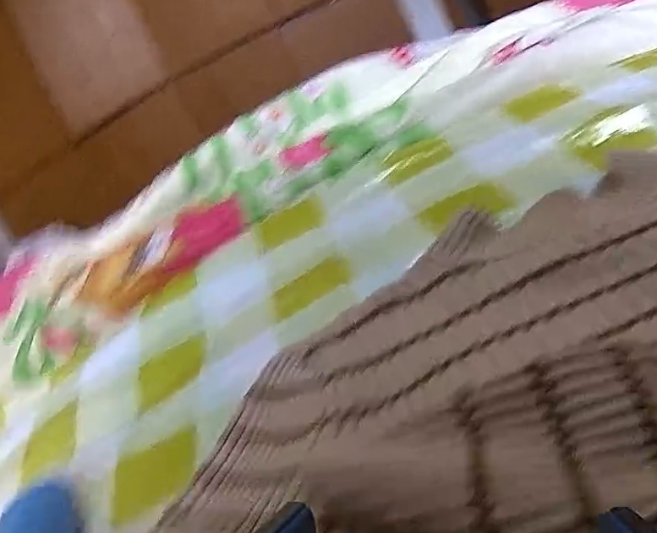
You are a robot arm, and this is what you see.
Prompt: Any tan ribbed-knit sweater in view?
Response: Yes

